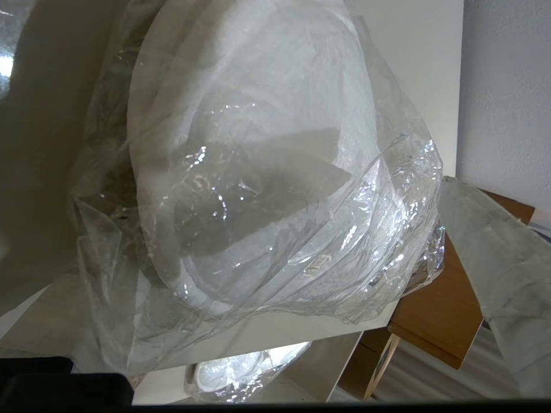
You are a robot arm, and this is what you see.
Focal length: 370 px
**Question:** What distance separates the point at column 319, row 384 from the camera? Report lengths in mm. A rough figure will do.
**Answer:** Around 915 millimeters.

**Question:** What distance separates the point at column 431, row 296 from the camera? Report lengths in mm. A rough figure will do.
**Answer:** Around 757 millimeters.

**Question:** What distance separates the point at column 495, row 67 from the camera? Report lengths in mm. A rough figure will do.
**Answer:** Around 409 millimeters.

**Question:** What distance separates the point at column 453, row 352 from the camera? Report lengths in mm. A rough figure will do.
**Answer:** Around 710 millimeters.

